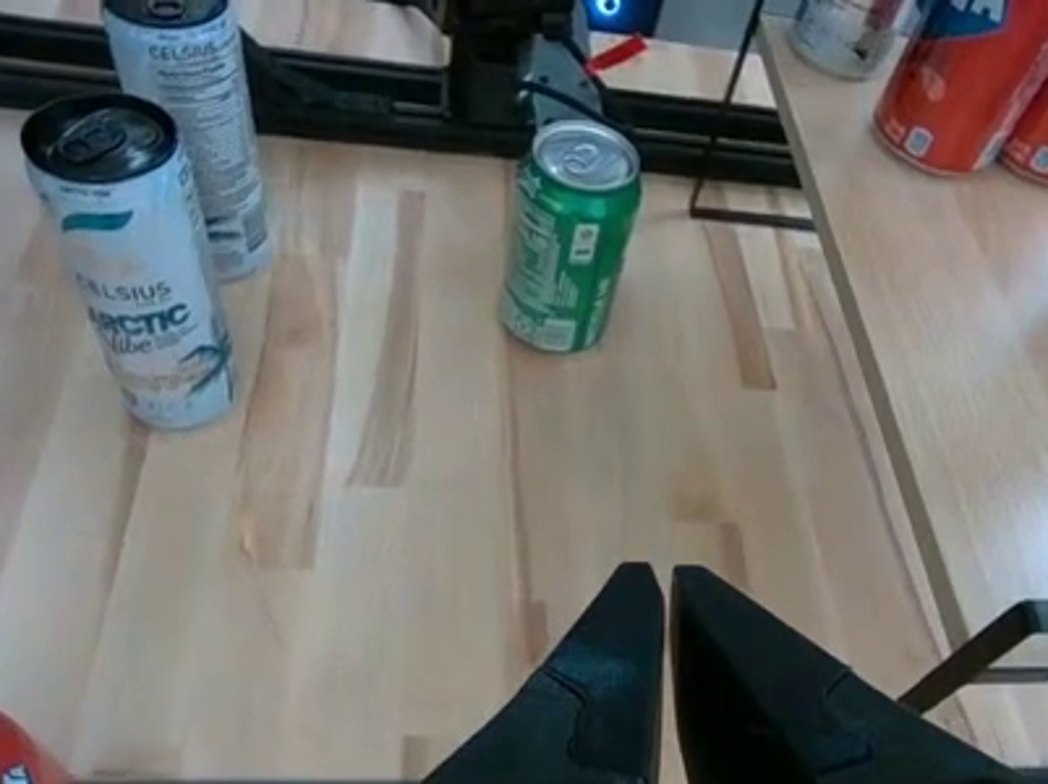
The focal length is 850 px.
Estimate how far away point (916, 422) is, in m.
0.329
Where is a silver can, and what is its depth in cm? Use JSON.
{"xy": [111, 171], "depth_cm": 31.4}
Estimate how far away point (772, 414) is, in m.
0.514
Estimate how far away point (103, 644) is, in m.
0.366
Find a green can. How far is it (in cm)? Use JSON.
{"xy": [581, 171], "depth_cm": 41.9}
